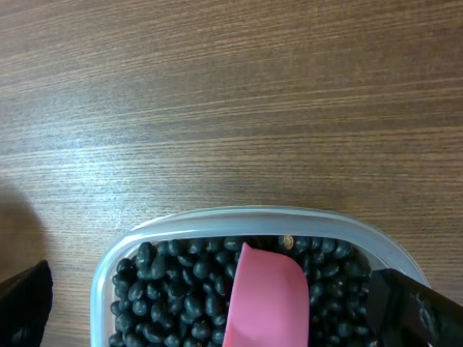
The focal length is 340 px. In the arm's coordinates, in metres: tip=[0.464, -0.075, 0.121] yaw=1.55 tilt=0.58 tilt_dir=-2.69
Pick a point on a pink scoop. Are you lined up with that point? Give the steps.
Pink scoop: pixel (267, 312)
Where the gripper would land: (258, 245)
Offset right in the picture ≈ 0.007 m
Offset up in the picture ≈ -0.026 m
Picture right, in the arm's axes = (cos(yaw), sin(yaw)) = (cos(1.55), sin(1.55)) = (0.021, 1.000)
Picture up, in the arm's axes = (-sin(yaw), cos(yaw)) = (-1.000, 0.021)
Move = offset right · picture right + offset up · picture up = 0.007 · (0.021, 1.000) + (-0.026) · (-1.000, 0.021) = (0.026, 0.006) m
New position = tip + move = (0.464, -0.075) + (0.026, 0.006) = (0.490, -0.069) m
Length of the move = √(0.026² + 0.006²) = 0.027 m
Lined up (within 0.02 m)? 0.027 ≥ 0.02, so no
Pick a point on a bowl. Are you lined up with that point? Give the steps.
Bowl: pixel (229, 222)
Where the gripper would land: (258, 245)
Offset right in the picture ≈ -0.012 m
Offset up in the picture ≈ 0.011 m
Picture right, in the arm's axes = (cos(yaw), sin(yaw)) = (cos(1.55), sin(1.55)) = (0.021, 1.000)
Picture up, in the arm's axes = (-sin(yaw), cos(yaw)) = (-1.000, 0.021)
Move = offset right · picture right + offset up · picture up = -0.012 · (0.021, 1.000) + 0.011 · (-1.000, 0.021) = (-0.011, -0.012) m
New position = tip + move = (0.464, -0.075) + (-0.011, -0.012) = (0.453, -0.087) m
Length of the move = √((-0.011)² + (-0.012)²) = 0.016 m
Lined up (within 0.02 m)? 0.016 < 0.02, so yes
